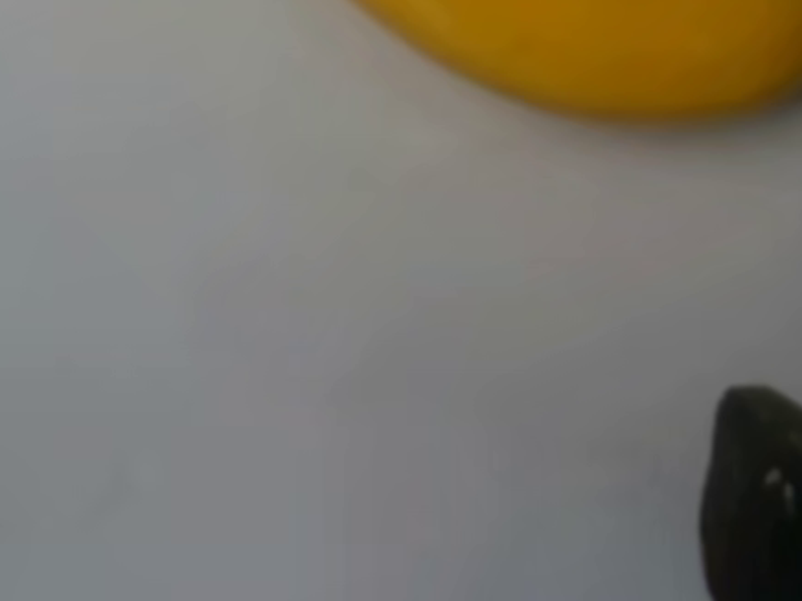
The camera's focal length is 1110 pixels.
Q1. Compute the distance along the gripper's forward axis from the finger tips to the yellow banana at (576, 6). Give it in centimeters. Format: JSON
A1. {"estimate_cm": 9.5}

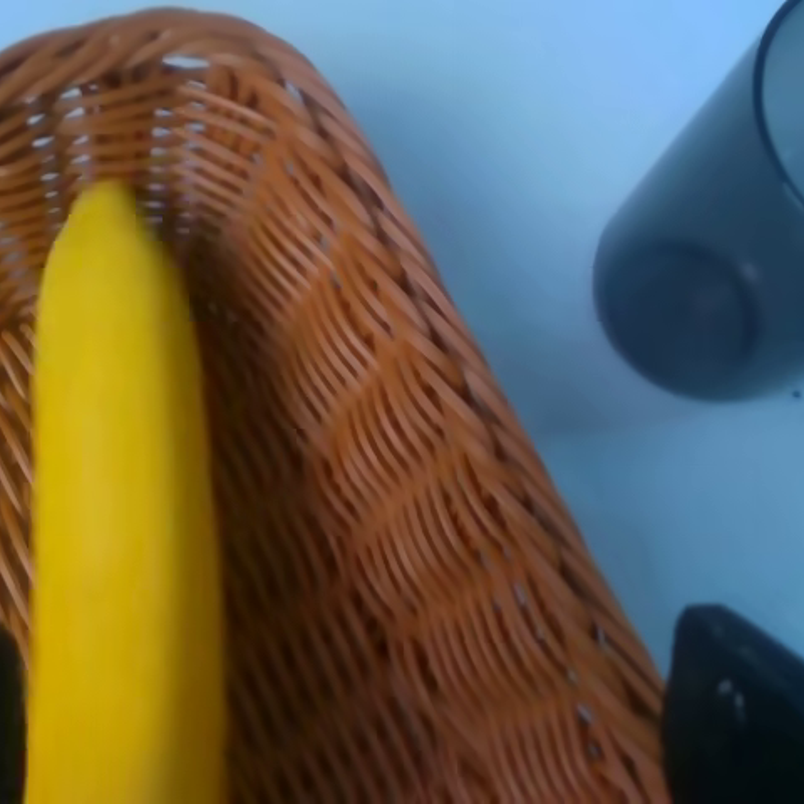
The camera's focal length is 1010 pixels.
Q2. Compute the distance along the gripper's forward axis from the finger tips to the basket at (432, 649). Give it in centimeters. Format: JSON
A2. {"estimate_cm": 7.9}

